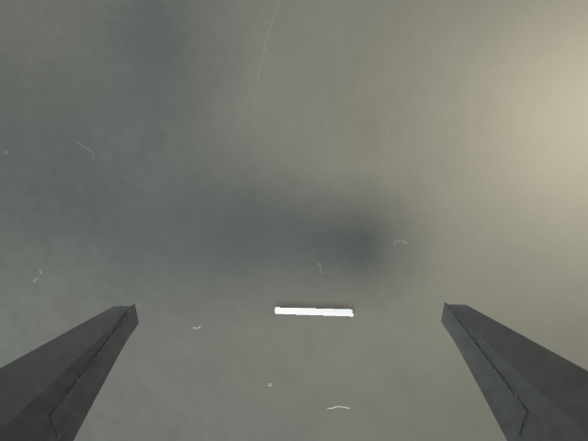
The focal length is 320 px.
Let me know the depth of the spot at (578, 11). Measure in m. That's 0.089 m.
Let me know the depth of the spot at (142, 50). Measure in m. That's 0.136 m.
Let me know the depth of the spot at (369, 176). Measure in m. That's 0.124 m.
Let me know the depth of the spot at (176, 199). Measure in m. That's 0.160 m.
Let me know the depth of the spot at (402, 309). Measure in m. That's 0.141 m.
Let me know the depth of the spot at (399, 415). Measure in m. That's 0.165 m.
Please estimate how far the spot at (176, 199) lies from the spot at (399, 415). Measure in m. Somewhere around 0.158 m.
Checking: how far is the spot at (446, 147) from my camera right now (m)? The camera is 0.112 m from the spot at (446, 147).
